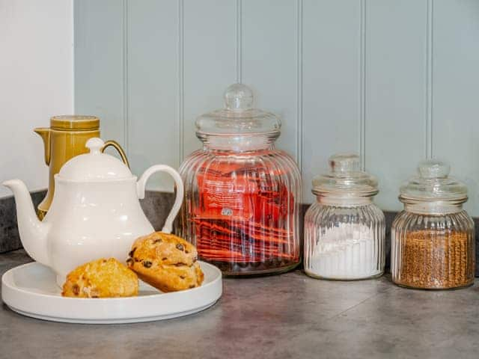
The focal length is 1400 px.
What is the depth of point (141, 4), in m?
1.756
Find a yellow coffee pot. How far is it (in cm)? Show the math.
Position in the image: (67, 146)
Endpoints: (37, 213), (87, 116)
Size in the image = sqrt((87 - 37)**2 + (213 - 116)**2) = 109 px
True size ~ 12.9 cm
Depth = focal length * true size / size in the image = 1400 * 12.9 / 109 = 165.7 cm
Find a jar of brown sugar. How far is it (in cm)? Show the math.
Position in the image: (432, 232)
Endpoints: (432, 160), (432, 289)
Size in the image = 289 - 160 = 129 px
True size ~ 13.9 cm
Depth = focal length * true size / size in the image = 1400 * 13.9 / 129 = 150.9 cm
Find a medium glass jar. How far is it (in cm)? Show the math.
Position in the image: (242, 191)
Endpoints: (230, 87), (251, 274)
Size in the image = sqrt((251 - 230)**2 + (274 - 87)**2) = 188 px
True size ~ 21.3 cm
Depth = focal length * true size / size in the image = 1400 * 21.3 / 188 = 158.6 cm
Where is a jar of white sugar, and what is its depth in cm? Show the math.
Position in the image: (344, 224)
Endpoints: (344, 154), (344, 280)
Size in the image = 280 - 154 = 126 px
True size ~ 14.0 cm
Depth = focal length * true size / size in the image = 1400 * 14.0 / 126 = 155.6 cm
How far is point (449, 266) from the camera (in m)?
1.502
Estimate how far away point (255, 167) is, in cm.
157.5
